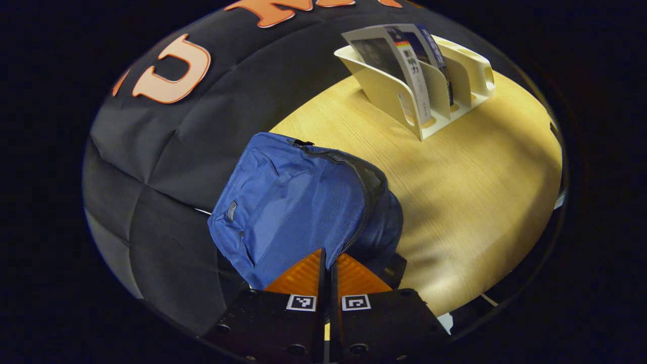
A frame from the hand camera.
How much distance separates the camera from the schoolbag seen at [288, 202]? About 24.9 centimeters.
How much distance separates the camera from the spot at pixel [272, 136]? About 32.8 centimeters.
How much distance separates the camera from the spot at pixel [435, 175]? About 22.2 centimeters.
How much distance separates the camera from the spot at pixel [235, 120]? About 51.0 centimeters.
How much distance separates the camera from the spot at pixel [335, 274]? About 9.6 centimeters.
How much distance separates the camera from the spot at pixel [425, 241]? About 18.7 centimeters.
